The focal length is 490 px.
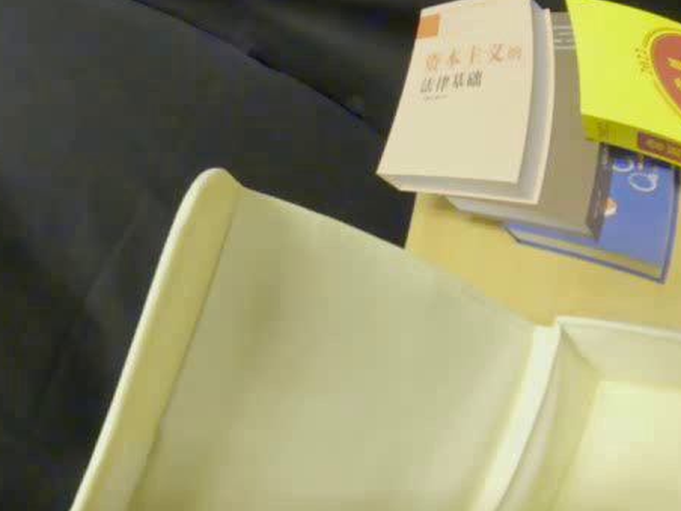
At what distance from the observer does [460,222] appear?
583mm

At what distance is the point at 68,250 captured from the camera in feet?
2.174

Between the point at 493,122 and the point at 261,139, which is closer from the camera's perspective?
the point at 493,122

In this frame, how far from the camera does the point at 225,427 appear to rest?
13.7 cm

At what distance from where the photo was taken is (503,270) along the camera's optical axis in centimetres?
50.7

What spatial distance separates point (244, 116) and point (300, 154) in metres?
0.122

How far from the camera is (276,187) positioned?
83.2 centimetres

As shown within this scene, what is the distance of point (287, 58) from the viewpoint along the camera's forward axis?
78.2 cm

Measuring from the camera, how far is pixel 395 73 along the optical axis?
0.756m

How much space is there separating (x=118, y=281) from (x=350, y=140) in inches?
20.23

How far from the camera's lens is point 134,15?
0.673 meters

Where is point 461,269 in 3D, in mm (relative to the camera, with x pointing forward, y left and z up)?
(550, -143, -13)

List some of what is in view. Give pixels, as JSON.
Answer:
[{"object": "cream storage box", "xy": [657, 490]}]

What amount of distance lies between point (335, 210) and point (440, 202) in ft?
1.012

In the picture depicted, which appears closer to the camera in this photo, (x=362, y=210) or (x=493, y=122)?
(x=493, y=122)

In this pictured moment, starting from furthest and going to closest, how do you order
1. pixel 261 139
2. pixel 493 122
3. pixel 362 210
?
pixel 362 210 > pixel 261 139 > pixel 493 122

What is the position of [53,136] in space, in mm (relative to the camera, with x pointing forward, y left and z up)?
(629, 412, 225)

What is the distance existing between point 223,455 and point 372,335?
0.068 metres
